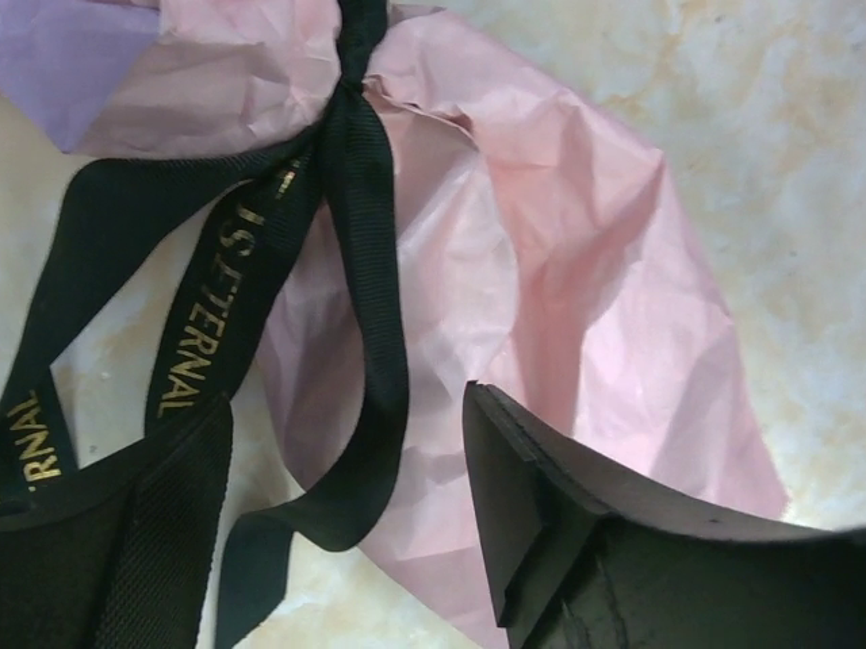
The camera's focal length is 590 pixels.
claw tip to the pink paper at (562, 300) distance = 8 cm.
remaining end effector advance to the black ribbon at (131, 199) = 2 cm.
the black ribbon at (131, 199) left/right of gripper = Left.
